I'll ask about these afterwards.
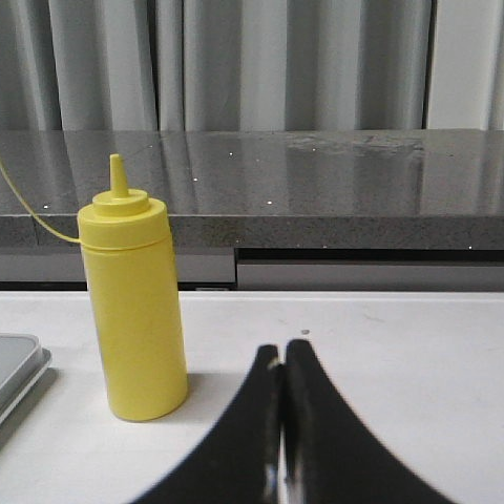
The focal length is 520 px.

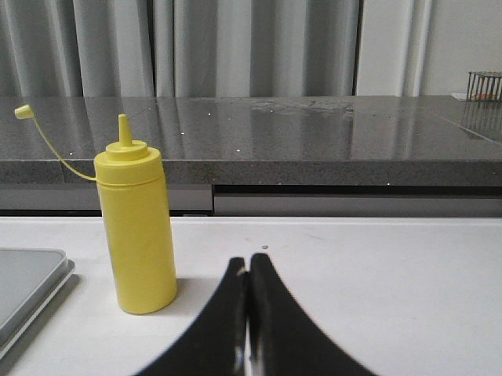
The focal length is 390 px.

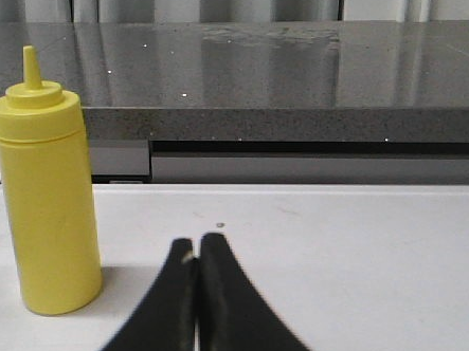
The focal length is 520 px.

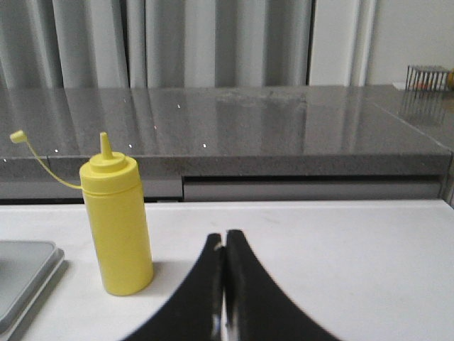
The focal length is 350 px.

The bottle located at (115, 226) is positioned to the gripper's left.
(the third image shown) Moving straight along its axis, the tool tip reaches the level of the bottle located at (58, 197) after 0.228 m.
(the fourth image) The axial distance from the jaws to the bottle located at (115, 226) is 0.235 m.
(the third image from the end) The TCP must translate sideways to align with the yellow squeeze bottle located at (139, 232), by 0.108 m to the left.
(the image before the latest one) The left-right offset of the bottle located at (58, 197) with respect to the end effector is 0.102 m to the left.
